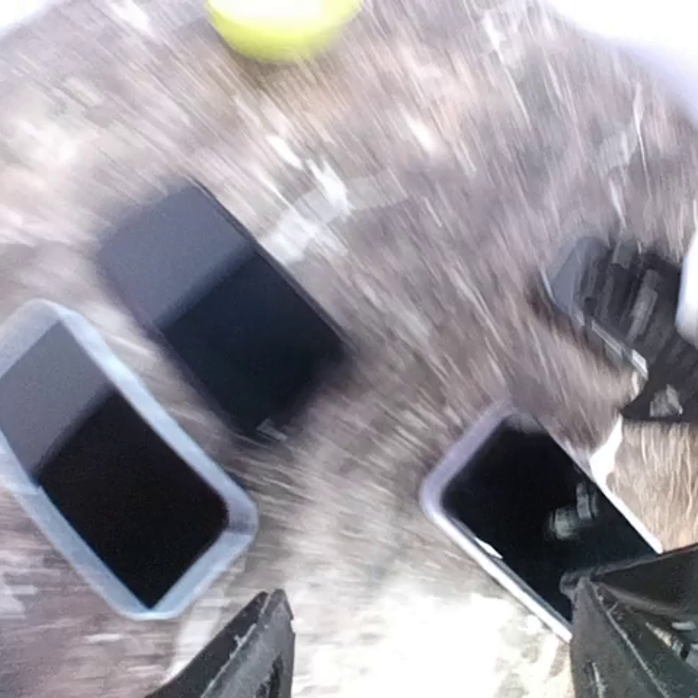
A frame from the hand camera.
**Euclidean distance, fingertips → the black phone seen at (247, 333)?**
18 cm.

